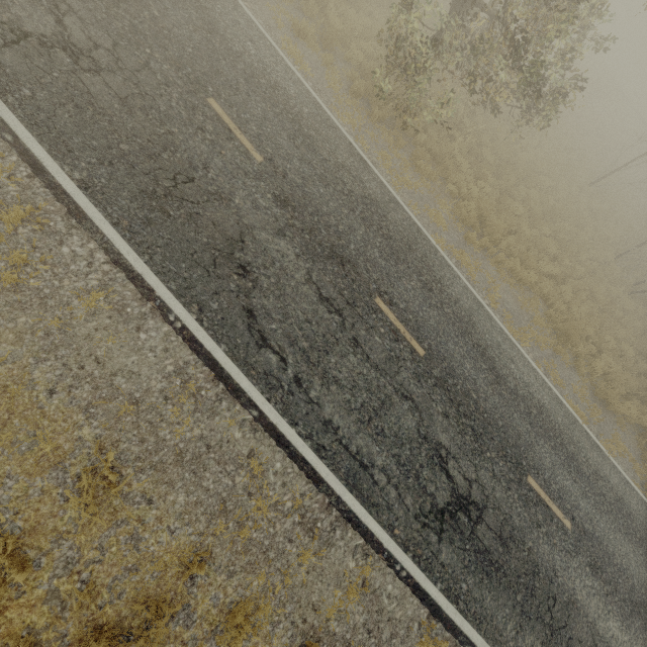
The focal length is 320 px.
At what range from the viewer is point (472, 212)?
11297mm

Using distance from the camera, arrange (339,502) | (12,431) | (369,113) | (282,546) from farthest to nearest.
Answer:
(369,113) → (339,502) → (282,546) → (12,431)

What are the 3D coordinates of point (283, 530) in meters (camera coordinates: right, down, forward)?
(-0.64, 3.31, 5.18)

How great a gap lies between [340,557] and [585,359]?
40.6 feet

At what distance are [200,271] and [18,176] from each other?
3.00m

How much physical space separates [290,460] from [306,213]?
5247 mm

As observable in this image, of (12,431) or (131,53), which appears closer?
(12,431)

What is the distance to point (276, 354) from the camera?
5.95 metres

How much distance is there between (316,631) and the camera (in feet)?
16.1

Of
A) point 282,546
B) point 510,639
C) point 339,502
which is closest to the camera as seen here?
point 282,546

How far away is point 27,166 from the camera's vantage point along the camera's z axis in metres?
5.15

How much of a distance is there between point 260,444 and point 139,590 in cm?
230

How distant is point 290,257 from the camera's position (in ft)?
22.4

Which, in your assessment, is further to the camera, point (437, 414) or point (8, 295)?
point (437, 414)

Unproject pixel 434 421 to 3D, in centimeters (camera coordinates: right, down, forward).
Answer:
(246, 217, 718)

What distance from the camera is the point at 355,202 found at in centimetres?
852

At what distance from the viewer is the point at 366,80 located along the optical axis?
11531mm

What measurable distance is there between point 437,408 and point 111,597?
6349 millimetres

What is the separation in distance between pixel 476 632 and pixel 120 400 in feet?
24.7

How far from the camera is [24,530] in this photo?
149 inches

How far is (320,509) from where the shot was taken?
18.2ft

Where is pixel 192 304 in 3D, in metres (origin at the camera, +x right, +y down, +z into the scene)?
(-2.24, -0.32, 5.55)

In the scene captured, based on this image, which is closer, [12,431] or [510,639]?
[12,431]
